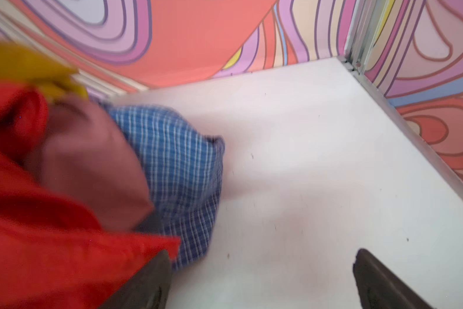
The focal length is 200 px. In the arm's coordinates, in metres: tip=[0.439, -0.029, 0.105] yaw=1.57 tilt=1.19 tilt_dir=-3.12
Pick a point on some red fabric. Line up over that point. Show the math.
Red fabric: at (34, 232)
Where the gripper would land: (265, 292)
Gap right in the picture ≈ -0.080 m
Gap up in the picture ≈ 0.003 m
Picture right, in the arm's axes = (cos(yaw), sin(yaw)) = (cos(1.57), sin(1.57)) = (0.001, 1.000)
Picture up, in the arm's axes = (-sin(yaw), cos(yaw)) = (-1.000, 0.001)
Move = gap right × picture right + gap up × picture up = -0.080 × (0.001, 1.000) + 0.003 × (-1.000, 0.001) = (-0.003, -0.080) m
Goal = tip + move = (0.439, -0.029) + (-0.003, -0.080) = (0.436, -0.109) m
Distance to move = √((-0.003)² + (-0.080)²) = 0.080 m
Lined up before moving (within 0.02 m)? 0.080 ≥ 0.02, so no
